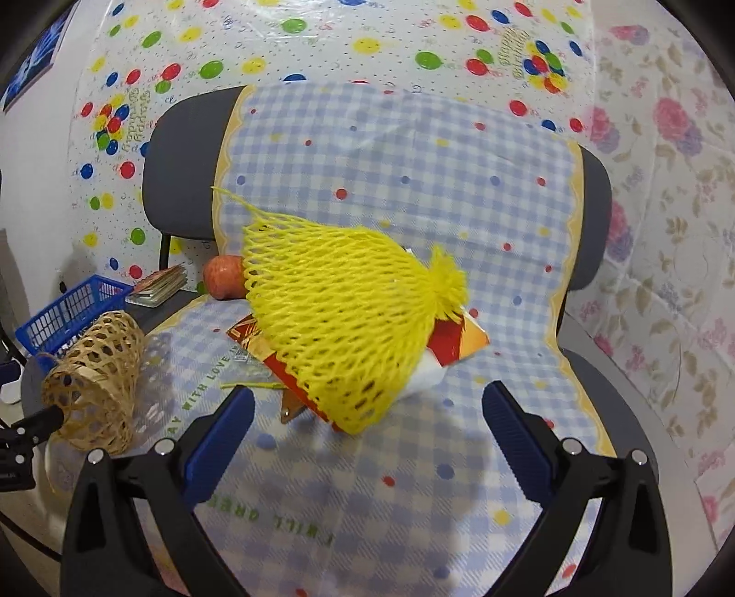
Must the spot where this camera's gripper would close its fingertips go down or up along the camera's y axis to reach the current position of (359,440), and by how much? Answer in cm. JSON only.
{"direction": "down", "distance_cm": 6.5}

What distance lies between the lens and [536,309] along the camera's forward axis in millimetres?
405

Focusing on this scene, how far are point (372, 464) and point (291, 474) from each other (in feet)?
0.197

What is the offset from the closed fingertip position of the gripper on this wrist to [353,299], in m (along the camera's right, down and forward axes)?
(-0.010, -0.044, 0.076)

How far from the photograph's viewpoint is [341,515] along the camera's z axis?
0.152 meters

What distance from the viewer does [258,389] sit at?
23.7 cm

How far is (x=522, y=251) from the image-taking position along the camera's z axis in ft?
1.239

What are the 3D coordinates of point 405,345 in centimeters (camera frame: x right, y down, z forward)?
(2.9, 2.6, 21.0)

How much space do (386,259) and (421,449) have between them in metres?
0.159

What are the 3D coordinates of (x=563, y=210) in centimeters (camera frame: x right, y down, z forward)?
(31.1, -15.8, 34.7)

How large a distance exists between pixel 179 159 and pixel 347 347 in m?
0.451

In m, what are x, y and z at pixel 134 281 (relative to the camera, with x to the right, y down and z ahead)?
(-0.615, -0.075, 0.561)

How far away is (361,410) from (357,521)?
80 millimetres

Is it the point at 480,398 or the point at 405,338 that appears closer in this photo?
the point at 405,338

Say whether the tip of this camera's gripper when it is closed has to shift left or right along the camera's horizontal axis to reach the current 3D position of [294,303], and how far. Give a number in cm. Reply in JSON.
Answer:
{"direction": "left", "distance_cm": 5.1}

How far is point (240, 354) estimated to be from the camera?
0.931ft

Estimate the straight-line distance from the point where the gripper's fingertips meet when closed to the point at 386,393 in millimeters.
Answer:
69

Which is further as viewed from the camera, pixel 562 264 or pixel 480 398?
pixel 562 264

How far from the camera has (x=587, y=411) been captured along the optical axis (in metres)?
0.257

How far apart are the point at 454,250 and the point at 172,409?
39.7 cm

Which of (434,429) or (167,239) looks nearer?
(434,429)

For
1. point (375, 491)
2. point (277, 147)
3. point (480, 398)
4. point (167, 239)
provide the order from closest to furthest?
point (375, 491) → point (480, 398) → point (277, 147) → point (167, 239)

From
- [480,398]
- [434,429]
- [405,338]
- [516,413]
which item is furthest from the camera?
[480,398]

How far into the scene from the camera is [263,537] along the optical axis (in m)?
0.137

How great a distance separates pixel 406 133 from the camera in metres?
0.340

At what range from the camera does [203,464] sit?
0.064m

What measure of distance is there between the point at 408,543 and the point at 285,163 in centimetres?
44.6
